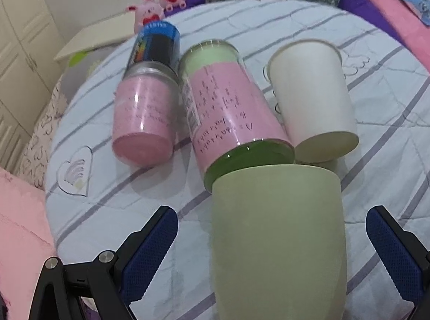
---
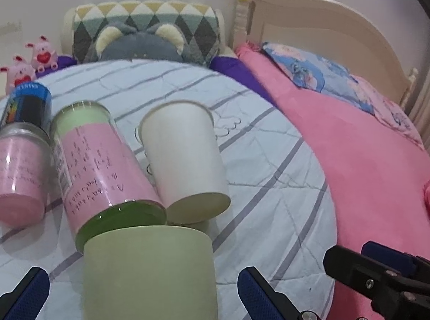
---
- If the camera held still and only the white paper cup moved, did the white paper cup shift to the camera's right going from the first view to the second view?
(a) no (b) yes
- (a) no
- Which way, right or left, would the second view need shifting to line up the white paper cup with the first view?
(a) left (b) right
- (b) right
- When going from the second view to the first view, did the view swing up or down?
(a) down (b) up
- (a) down
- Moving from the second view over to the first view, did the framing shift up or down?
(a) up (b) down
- (b) down
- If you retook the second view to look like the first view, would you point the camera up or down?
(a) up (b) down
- (b) down
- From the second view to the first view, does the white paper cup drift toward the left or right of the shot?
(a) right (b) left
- (a) right
